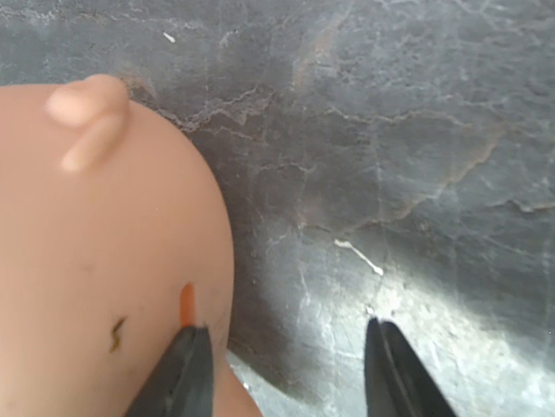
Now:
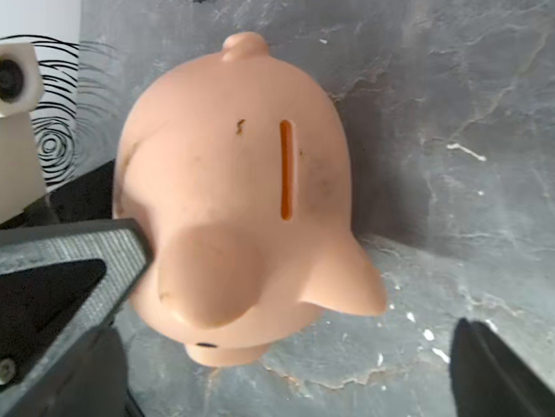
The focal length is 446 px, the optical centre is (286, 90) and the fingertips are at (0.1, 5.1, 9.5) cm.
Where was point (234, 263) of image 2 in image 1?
out of view
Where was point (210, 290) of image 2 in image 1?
out of view
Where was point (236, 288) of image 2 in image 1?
out of view
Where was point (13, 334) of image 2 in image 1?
out of view
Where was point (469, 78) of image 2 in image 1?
[378, 165]
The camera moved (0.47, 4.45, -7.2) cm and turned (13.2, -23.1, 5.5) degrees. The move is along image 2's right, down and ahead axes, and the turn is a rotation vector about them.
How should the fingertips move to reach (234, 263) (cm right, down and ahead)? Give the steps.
In image 1: out of view, so can't triangulate
Depth by eye ~ 13.7 cm
Right of the camera ~ -1.6 cm
Down from the camera ~ 4.9 cm
Offset = (right, down, depth) - fingertips = (-1.6, 4.9, 13.7) - (0.1, 5.1, 9.5) = (-1.7, -0.2, 4.2) cm
Between the fingers? no
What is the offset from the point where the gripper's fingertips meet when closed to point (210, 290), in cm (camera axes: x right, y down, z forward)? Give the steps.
In image 1: out of view, so can't triangulate
Depth by eye ~ 13.2 cm
Right of the camera ~ -2.2 cm
Down from the camera ~ 5.5 cm
Offset = (right, down, depth) - fingertips = (-2.2, 5.5, 13.2) - (0.1, 5.1, 9.5) = (-2.3, 0.4, 3.7) cm
Between the fingers? no
